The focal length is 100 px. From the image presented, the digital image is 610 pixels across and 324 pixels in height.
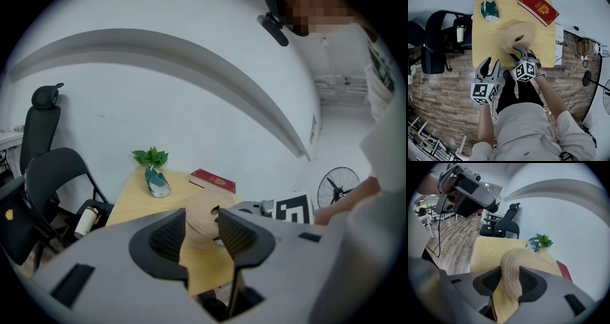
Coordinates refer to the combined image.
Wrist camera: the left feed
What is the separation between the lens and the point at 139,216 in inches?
9.48

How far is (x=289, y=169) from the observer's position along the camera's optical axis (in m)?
1.38

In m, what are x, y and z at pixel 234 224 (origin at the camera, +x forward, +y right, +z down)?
(0.078, 0.028, 0.059)

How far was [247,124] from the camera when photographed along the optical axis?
75.7cm

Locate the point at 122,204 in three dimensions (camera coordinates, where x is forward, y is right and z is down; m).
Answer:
(0.248, -0.270, 0.144)

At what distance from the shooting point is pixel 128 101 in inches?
16.41

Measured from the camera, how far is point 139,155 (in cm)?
51.5

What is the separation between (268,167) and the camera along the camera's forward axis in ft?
3.46

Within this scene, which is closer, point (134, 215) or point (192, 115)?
point (134, 215)

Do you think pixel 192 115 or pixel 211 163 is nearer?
pixel 192 115

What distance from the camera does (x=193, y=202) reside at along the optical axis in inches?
11.67

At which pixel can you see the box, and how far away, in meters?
[201, 212], 0.264 meters

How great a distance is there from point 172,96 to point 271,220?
0.67m

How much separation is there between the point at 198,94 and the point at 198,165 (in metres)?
0.49

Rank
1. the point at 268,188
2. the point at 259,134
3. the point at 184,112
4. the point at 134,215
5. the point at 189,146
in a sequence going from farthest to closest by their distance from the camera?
the point at 268,188 > the point at 259,134 > the point at 189,146 > the point at 184,112 > the point at 134,215

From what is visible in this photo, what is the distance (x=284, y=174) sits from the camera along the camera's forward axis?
4.377 feet

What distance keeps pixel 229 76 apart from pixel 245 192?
1.10 m

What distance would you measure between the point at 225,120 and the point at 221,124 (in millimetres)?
47
